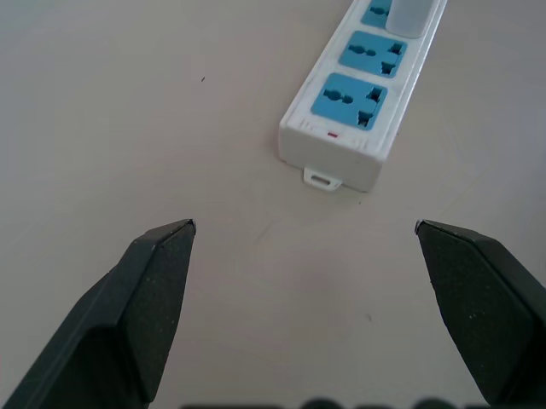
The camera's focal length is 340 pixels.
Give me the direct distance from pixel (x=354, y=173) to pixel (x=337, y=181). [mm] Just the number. 12
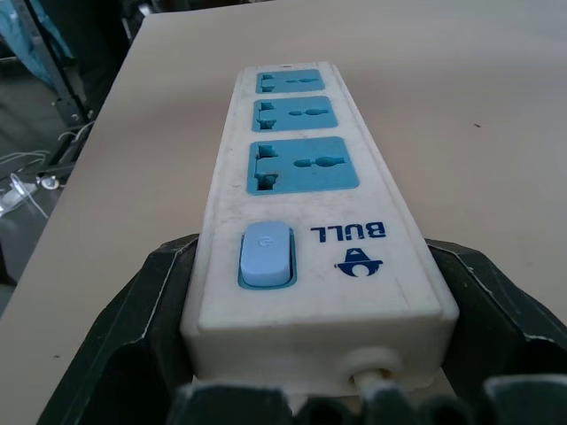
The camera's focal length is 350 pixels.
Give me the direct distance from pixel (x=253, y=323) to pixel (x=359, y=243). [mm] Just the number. 30
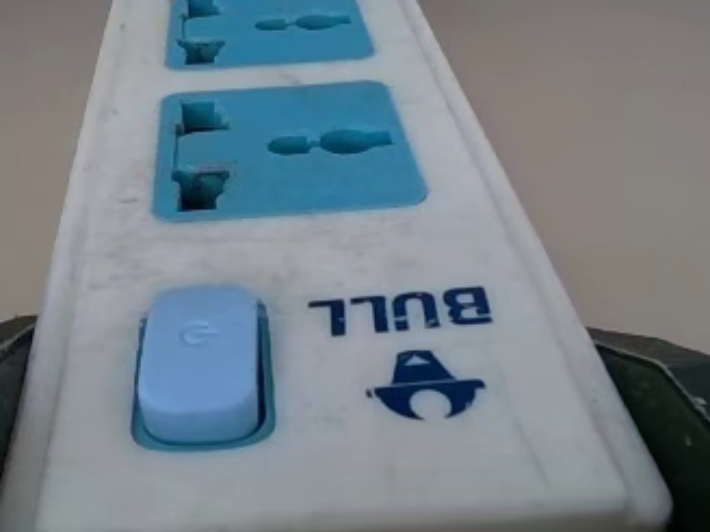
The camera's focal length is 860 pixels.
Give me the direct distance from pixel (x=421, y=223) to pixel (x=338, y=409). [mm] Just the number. 28
